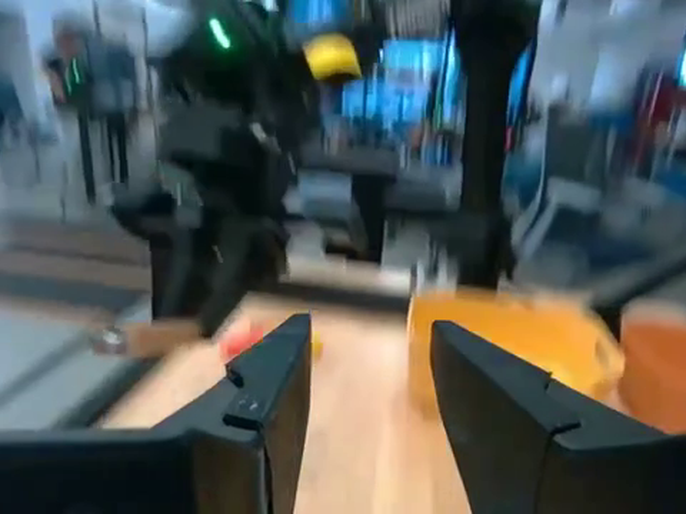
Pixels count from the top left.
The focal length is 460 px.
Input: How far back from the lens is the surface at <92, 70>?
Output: 365 cm
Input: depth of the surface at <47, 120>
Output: 418 cm
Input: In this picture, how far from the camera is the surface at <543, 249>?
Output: 226 cm
